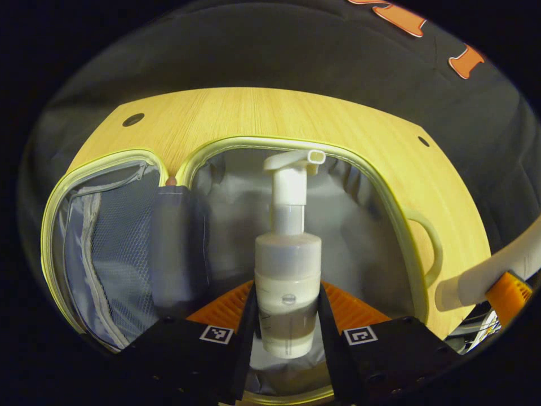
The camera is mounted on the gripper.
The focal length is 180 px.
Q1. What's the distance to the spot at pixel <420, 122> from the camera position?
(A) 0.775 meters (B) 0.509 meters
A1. B

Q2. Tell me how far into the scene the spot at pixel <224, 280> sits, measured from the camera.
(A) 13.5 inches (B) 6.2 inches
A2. B

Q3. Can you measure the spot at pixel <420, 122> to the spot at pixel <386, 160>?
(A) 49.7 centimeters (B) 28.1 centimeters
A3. A

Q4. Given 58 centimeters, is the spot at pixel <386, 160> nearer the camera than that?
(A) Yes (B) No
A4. A

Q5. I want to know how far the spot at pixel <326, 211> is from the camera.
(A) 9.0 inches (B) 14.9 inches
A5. A

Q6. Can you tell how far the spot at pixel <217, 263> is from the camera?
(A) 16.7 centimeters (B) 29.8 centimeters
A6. A

